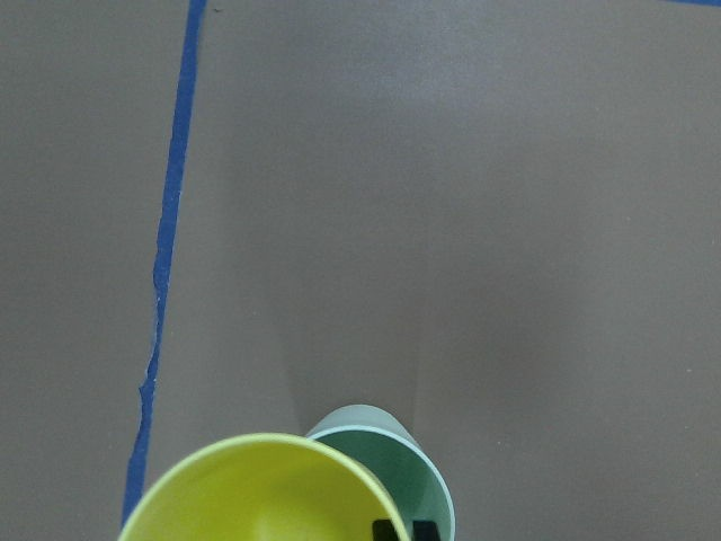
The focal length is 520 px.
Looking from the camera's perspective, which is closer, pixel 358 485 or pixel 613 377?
pixel 358 485

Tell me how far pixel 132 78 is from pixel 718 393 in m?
0.380

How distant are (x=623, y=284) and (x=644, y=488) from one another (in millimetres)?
116

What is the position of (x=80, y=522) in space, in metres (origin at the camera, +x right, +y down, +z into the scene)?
(-0.156, 0.142, 0.292)

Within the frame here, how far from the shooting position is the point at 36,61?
30.1 centimetres

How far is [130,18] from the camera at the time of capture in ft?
0.989

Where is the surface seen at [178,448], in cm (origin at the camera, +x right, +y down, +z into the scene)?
(-10.1, 10.0, 29.3)

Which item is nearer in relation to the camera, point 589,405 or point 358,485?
point 358,485

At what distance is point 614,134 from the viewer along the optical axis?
298 mm

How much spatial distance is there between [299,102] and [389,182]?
2.73 inches

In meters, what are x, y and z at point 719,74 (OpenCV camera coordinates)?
(0.208, -0.112, 0.299)

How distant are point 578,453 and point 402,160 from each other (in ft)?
0.635

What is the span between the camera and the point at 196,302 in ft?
0.971

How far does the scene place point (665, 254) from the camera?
0.974 ft

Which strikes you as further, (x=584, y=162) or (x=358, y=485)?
(x=584, y=162)

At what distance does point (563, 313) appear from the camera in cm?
29.6

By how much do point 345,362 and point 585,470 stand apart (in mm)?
149

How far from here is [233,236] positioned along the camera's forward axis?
11.70 inches

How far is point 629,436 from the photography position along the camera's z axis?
29.5cm

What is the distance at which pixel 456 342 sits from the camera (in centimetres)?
29.6

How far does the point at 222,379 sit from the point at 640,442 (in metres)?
0.239
